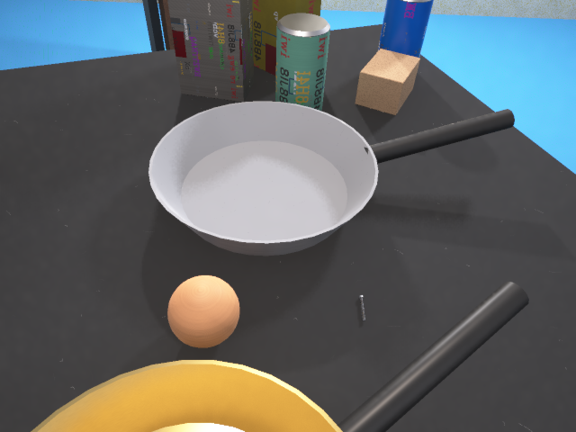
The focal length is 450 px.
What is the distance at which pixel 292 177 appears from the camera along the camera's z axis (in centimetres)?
52.1

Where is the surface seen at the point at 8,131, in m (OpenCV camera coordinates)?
(-0.357, -0.107, 0.573)

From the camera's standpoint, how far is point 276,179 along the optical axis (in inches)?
20.40

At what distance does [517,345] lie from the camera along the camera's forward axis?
0.38 metres

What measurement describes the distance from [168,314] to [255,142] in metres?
0.28

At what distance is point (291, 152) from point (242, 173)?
71mm

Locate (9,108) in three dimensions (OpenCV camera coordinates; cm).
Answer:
(-38.0, -14.7, 61.2)

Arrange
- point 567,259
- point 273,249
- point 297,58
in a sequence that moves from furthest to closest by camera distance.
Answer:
point 297,58, point 567,259, point 273,249

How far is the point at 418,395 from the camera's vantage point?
0.29 meters

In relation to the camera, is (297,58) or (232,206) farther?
(297,58)

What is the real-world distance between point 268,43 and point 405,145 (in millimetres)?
302

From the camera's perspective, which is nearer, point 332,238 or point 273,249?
point 273,249

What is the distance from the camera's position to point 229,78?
62.2 cm

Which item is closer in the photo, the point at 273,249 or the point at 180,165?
the point at 273,249

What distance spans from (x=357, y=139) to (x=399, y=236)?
12.4cm

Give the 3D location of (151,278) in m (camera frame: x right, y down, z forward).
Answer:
(-0.126, 0.058, 0.416)

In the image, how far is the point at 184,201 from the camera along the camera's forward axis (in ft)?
1.60

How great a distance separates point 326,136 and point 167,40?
1.66 metres

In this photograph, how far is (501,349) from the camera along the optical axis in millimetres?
376

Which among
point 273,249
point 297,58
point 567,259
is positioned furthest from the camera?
point 297,58

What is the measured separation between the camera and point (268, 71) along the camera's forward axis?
2.329 ft

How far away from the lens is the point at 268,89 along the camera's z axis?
67.4 cm

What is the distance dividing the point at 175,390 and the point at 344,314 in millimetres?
156
